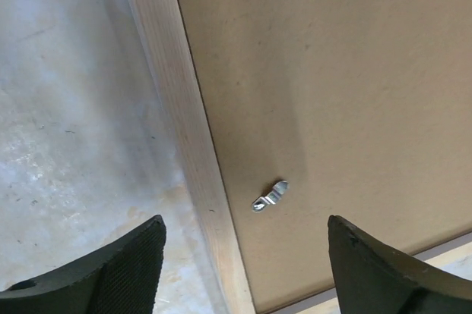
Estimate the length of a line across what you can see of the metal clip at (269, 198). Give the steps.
Physical size ≈ 2.5 cm
Edge pixels: (254, 211), (288, 183)
Size in pixels = √((288 - 254)² + (211 - 183)²) = 44 px
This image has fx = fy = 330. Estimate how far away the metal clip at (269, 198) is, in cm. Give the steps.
Depth = focal length × physical size / size in pixels = 330 × 2.5 / 44 = 18.8 cm
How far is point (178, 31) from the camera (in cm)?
12.8
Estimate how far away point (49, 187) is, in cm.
14.3
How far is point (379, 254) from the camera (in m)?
0.098
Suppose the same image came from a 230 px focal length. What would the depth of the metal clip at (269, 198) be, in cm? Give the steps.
Depth = focal length × physical size / size in pixels = 230 × 2.5 / 44 = 13.1 cm
